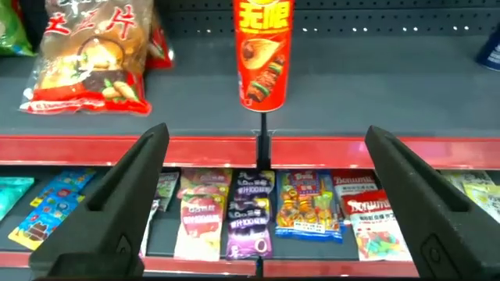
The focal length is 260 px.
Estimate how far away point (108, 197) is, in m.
0.083
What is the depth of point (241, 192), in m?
0.723
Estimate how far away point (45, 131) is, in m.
0.341
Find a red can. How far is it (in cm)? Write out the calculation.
Location: (262, 51)
Opposite edges: (237, 56), (290, 56)
Apparent span = 290 − 237 = 53 px
Physical span ≈ 6.3 cm
Depth = focal length × physical span ÷ apparent span = 260 × 6.3 ÷ 53 = 30.9 cm
